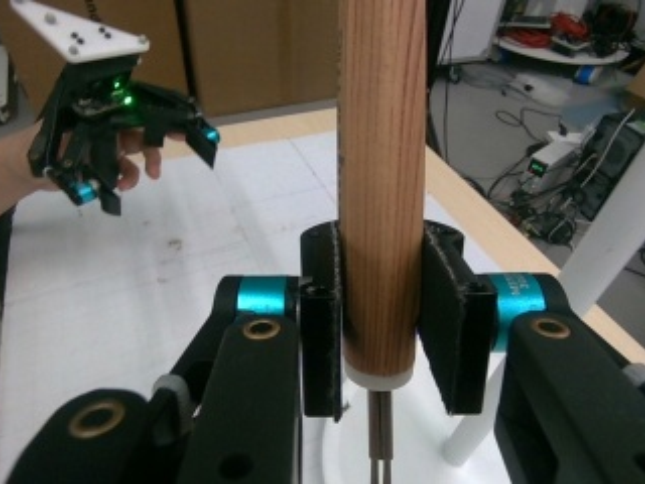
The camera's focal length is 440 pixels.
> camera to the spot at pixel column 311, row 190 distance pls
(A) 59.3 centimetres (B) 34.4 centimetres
(A)
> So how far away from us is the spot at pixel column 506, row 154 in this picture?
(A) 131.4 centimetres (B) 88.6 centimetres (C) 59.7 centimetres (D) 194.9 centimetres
(D)
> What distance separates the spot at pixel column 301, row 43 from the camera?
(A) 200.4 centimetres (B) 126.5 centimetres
(A)
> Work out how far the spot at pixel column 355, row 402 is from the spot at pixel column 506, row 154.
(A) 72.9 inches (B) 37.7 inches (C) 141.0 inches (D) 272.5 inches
(A)
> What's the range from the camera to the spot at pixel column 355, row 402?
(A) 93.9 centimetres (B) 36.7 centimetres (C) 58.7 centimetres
(B)
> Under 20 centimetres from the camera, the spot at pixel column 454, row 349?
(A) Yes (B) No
(A)
